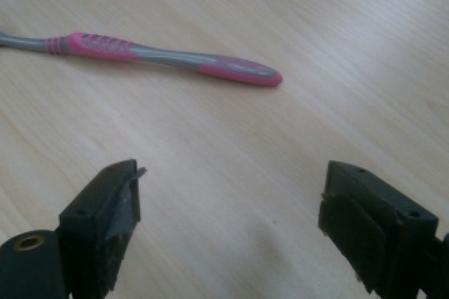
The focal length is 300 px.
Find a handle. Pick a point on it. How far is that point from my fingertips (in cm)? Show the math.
Where the fingertips would meet: pixel (226, 176), depth: about 11.2 cm
Handle: pixel (94, 46), depth: about 15.6 cm
Ahead = object depth - fingertip depth = 15.6 - 11.2 = 4.4 cm
Right of the fingertips: about -6.7 cm
Down from the fingertips: about -6.6 cm
Straight-line distance = sqrt(ahead^2 + right^2 + down^2) = sqrt(4.4^2 + (-6.7)^2 + (-6.6)^2) = 10.4 cm
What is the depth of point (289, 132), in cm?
16.1
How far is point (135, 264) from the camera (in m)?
0.124
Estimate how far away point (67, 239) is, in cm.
6.5
